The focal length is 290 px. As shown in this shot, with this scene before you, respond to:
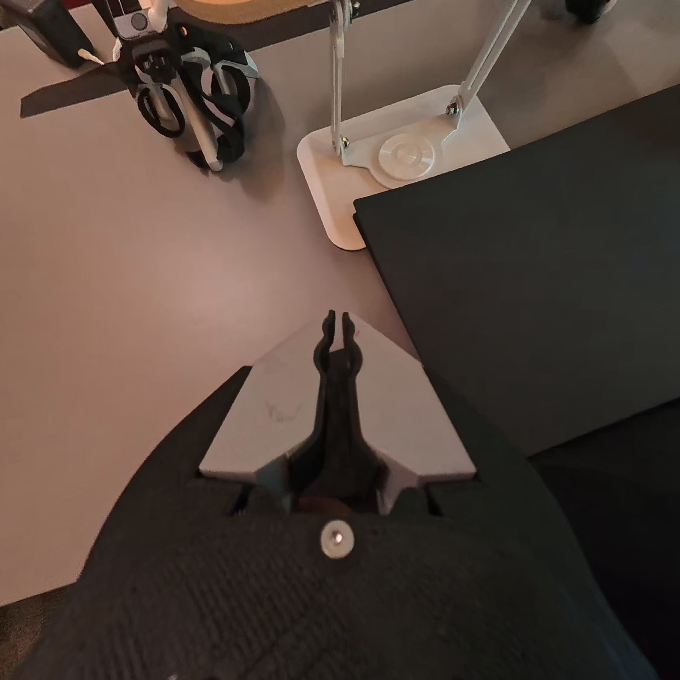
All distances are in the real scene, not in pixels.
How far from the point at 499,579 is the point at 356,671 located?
2.5cm

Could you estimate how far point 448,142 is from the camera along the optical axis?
0.329 meters

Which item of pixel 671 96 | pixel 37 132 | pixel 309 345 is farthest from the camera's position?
pixel 37 132

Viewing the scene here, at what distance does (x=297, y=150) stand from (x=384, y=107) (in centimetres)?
11.8

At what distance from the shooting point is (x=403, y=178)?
31.5cm

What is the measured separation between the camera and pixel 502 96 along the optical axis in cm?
34.3

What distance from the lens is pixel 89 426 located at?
287 mm

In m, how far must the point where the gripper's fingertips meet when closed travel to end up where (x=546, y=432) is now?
0.217

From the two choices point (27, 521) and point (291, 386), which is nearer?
point (291, 386)

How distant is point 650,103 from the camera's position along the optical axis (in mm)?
318

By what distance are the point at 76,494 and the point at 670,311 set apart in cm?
57.4

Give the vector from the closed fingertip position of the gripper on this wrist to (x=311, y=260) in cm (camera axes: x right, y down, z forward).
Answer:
(-3.1, -7.3, 16.1)

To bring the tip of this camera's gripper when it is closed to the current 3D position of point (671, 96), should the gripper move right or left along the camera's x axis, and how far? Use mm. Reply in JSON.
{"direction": "right", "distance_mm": 370}

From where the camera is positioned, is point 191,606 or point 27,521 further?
point 27,521

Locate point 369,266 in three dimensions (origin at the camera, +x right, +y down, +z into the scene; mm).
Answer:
(32, -79, 307)

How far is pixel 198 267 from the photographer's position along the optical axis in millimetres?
320

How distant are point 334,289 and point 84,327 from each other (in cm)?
27.7

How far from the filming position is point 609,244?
0.278 meters

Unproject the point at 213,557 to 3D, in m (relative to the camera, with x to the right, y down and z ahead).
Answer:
(-0.021, 0.036, 0.047)

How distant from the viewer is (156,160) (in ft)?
1.173

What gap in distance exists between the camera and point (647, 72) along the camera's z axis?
33.6 centimetres

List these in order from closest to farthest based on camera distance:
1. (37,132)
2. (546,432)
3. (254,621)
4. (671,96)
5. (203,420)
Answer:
(254,621)
(203,420)
(546,432)
(671,96)
(37,132)

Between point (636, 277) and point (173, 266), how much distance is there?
469 mm

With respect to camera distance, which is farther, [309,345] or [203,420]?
[309,345]

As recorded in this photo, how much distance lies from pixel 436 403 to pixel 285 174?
13.74 inches

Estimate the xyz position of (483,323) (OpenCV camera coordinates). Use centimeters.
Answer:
(13.7, -1.5, 27.1)

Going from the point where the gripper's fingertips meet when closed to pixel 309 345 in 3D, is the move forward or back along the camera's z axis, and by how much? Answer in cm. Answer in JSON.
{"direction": "back", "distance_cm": 4.7}
